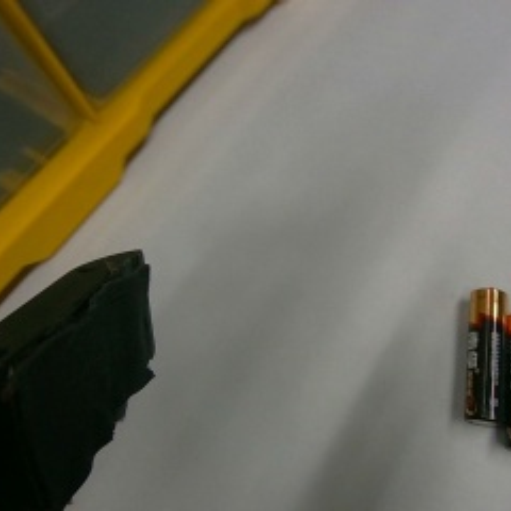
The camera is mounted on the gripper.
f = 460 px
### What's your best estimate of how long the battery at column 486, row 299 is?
roughly 49 millimeters

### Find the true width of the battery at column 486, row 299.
roughly 12 millimeters

